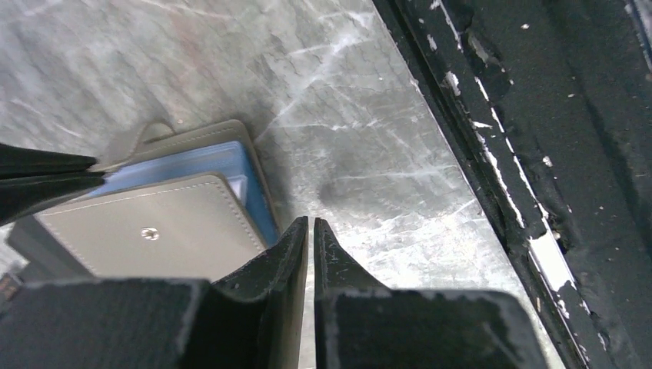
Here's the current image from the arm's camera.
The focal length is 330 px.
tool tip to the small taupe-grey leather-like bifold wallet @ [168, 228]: 6.6 centimetres.
